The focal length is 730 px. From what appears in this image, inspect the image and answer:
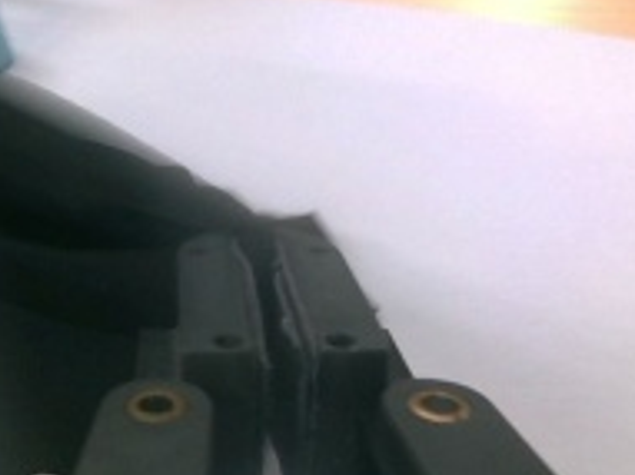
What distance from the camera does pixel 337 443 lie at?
7.9 centimetres

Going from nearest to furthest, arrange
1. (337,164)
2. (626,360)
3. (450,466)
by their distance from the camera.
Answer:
(450,466) → (626,360) → (337,164)

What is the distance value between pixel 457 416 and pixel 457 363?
0.165 m

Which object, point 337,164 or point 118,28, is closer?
point 337,164

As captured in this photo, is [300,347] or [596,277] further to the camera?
[596,277]

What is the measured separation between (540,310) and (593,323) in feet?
0.050

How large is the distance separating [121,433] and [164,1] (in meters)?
0.473

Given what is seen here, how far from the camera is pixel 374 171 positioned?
31.1 cm

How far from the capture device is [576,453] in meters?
0.205

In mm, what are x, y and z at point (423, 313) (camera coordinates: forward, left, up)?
(249, -34, -25)

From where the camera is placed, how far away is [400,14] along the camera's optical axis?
1.345 ft

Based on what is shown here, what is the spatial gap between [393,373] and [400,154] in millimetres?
242

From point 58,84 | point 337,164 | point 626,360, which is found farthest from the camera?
point 58,84

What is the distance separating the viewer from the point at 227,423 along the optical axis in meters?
0.077

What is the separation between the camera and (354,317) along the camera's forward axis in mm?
85

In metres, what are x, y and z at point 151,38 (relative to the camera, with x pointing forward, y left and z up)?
(0.449, 0.105, 0.127)

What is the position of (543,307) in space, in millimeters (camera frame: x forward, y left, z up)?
(244, -70, -22)

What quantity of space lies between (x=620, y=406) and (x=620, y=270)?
0.173 feet

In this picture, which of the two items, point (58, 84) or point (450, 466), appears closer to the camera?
point (450, 466)

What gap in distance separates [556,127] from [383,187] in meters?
0.073

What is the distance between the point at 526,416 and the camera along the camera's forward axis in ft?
0.707

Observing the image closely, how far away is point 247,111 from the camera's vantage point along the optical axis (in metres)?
0.362

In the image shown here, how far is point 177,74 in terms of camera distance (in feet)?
1.334
